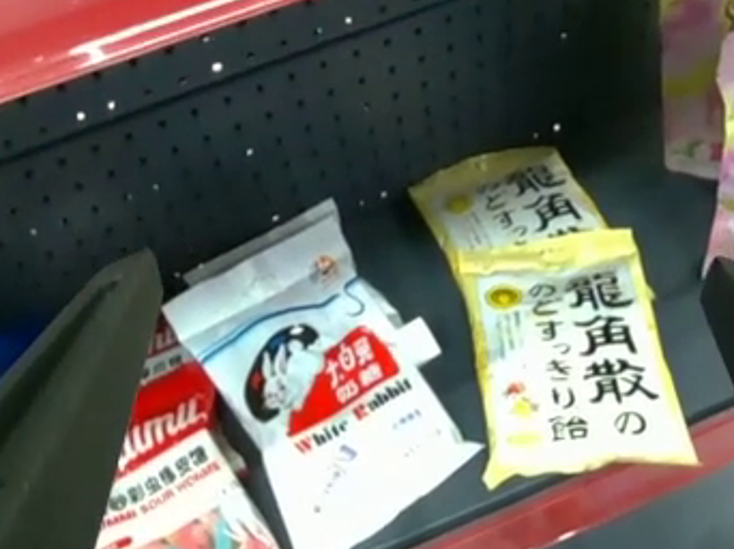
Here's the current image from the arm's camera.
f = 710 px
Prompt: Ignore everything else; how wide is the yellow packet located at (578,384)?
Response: 12.3cm

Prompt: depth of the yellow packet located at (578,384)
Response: 46.5cm

